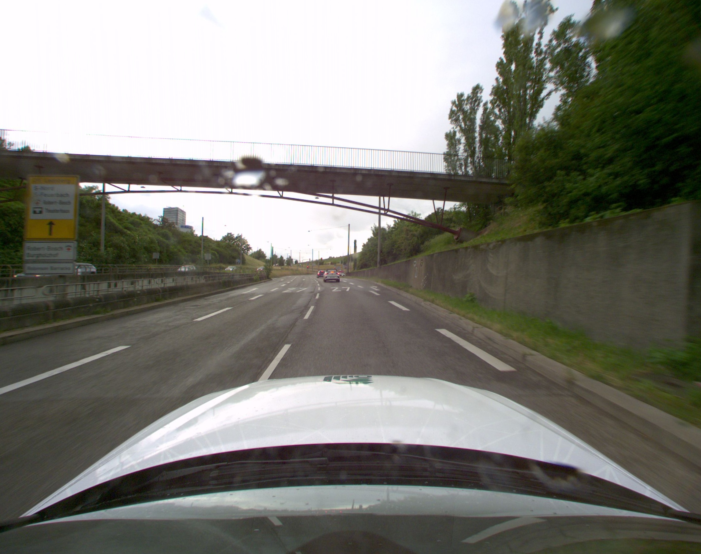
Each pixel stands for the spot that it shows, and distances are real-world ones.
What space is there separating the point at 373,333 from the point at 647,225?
4.96m

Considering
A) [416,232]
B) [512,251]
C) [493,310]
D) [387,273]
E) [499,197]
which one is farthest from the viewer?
[387,273]

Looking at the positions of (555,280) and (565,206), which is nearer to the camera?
(555,280)

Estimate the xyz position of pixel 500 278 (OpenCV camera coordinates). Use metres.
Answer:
(4.31, 0.02, 8.65)

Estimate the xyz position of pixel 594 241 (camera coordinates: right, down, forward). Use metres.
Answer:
(4.32, -0.62, 5.34)

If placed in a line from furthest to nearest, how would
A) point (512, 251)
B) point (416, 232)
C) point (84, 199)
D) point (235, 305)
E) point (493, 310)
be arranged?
1. point (416, 232)
2. point (235, 305)
3. point (84, 199)
4. point (512, 251)
5. point (493, 310)

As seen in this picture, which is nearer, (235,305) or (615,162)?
(615,162)

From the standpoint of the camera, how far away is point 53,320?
321 inches

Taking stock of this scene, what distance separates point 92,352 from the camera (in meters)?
5.64

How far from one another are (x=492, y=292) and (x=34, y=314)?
12648mm

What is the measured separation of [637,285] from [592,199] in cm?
413

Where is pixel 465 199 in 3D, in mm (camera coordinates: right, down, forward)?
(7841, -5238, 20295)

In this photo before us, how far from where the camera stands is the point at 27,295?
16.1 metres

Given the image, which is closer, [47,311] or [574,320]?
[574,320]

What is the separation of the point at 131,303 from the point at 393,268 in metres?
20.4

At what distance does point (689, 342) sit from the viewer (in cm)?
374

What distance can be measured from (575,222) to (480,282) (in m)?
3.66

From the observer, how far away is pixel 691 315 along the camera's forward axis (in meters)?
3.88

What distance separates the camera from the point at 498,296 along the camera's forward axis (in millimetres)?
8693

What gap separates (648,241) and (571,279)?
1.58m

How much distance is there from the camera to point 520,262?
7.71m

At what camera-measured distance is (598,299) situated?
203 inches

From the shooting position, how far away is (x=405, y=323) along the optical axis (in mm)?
7878
